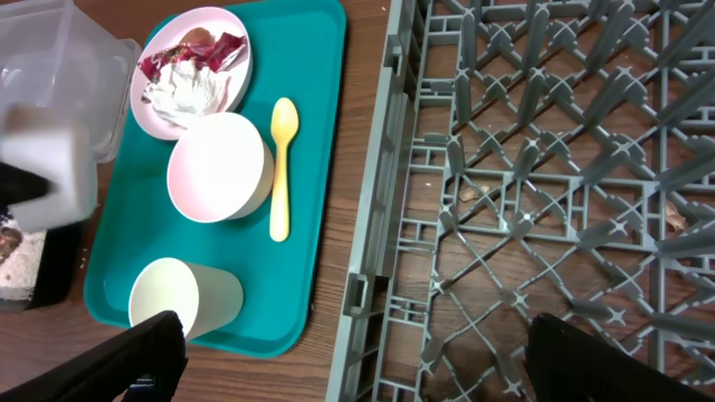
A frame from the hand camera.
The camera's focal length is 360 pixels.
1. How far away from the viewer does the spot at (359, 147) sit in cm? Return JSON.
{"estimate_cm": 38.6}
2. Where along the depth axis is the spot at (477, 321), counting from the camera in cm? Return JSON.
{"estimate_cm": 30.5}
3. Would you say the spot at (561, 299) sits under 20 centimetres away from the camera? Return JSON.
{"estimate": false}
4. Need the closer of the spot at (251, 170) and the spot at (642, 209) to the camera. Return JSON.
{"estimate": "spot at (642, 209)"}
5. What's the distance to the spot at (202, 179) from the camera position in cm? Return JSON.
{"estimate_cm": 40.1}
